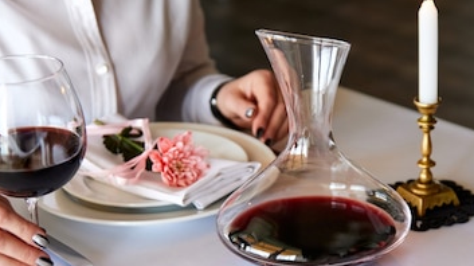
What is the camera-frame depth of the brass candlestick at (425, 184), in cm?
133.0
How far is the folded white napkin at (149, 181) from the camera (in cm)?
134.5
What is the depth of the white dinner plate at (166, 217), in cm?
131.5
